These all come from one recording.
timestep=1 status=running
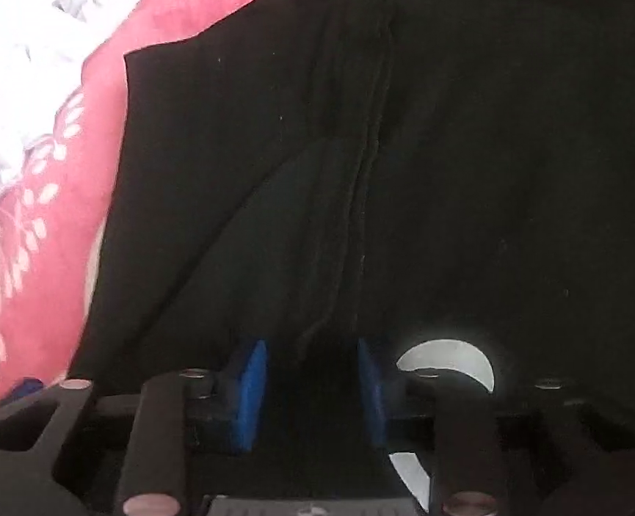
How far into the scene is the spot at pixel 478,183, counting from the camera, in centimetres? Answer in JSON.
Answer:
{"value_cm": 15.7}
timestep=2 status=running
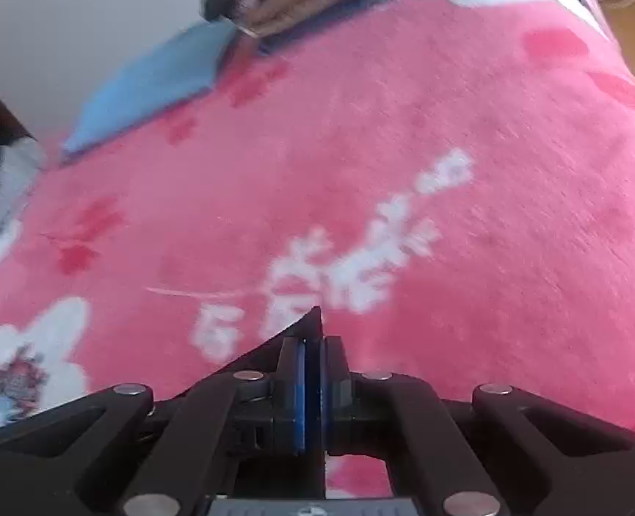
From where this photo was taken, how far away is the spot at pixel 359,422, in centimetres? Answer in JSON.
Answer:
{"value_cm": 9.4}
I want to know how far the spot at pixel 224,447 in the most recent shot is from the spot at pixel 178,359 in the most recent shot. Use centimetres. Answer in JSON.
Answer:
{"value_cm": 23.6}
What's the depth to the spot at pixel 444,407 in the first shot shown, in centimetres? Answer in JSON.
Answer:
{"value_cm": 8.7}
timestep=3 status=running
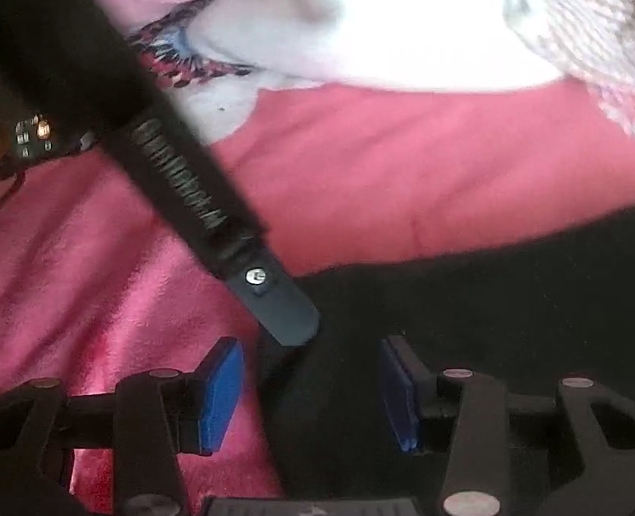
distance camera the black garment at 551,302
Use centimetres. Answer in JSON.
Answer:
{"value_cm": 22.5}
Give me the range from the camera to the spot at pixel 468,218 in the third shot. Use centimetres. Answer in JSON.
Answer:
{"value_cm": 26.6}
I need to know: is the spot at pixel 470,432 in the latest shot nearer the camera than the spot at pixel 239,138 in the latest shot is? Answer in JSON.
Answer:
{"value": true}
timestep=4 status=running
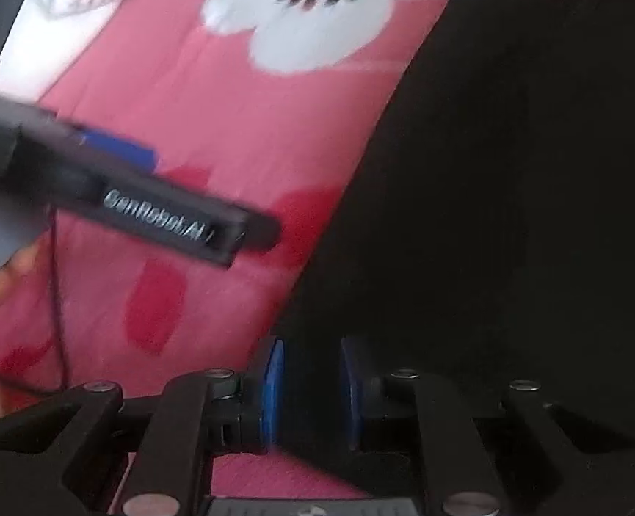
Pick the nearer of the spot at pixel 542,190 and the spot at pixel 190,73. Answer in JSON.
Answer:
{"value": "spot at pixel 542,190"}
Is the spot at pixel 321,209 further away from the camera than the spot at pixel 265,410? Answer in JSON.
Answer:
{"value": true}
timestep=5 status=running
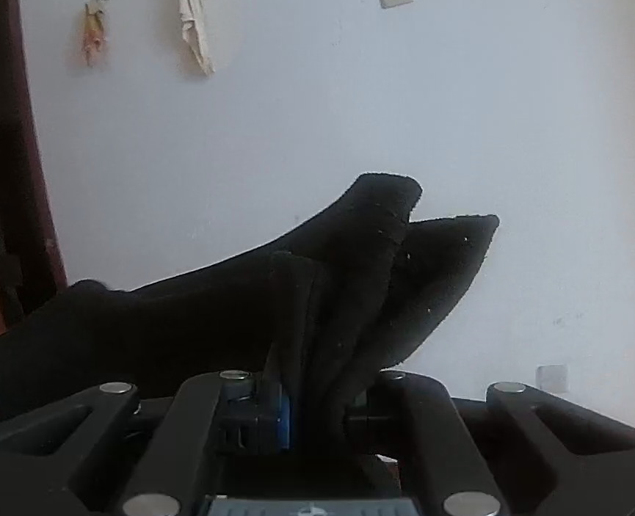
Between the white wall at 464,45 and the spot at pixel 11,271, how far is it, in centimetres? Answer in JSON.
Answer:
{"value_cm": 257.7}
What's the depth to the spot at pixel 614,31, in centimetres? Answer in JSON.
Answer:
{"value_cm": 105.9}
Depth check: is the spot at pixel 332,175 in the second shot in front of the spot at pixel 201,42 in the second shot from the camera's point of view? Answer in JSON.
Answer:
{"value": true}
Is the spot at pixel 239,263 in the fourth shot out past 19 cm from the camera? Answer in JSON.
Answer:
{"value": true}
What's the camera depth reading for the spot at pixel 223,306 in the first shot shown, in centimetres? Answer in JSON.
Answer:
{"value_cm": 19.3}
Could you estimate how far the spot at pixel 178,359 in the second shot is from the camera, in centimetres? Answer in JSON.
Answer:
{"value_cm": 30.3}
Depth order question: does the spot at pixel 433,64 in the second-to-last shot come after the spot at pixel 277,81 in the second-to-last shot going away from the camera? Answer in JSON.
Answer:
{"value": false}
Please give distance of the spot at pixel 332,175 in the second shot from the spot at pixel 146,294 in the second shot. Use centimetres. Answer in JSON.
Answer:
{"value_cm": 15.4}
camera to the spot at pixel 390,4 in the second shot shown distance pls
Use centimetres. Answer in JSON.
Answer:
{"value_cm": 47.5}
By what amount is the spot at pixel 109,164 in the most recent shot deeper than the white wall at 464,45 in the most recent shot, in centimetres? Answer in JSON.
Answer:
{"value_cm": 52.2}
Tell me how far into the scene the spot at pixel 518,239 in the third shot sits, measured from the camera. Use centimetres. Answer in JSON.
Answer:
{"value_cm": 26.0}
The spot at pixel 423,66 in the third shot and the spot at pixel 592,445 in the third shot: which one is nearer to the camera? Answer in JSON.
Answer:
{"value": "spot at pixel 592,445 in the third shot"}
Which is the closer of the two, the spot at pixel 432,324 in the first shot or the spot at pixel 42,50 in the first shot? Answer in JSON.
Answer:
{"value": "spot at pixel 432,324 in the first shot"}
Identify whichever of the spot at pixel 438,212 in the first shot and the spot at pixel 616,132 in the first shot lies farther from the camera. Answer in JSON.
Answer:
{"value": "spot at pixel 438,212 in the first shot"}
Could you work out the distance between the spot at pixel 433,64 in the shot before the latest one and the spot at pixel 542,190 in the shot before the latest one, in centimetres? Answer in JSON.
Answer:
{"value_cm": 9.4}
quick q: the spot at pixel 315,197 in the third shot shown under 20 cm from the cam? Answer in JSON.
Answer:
{"value": false}
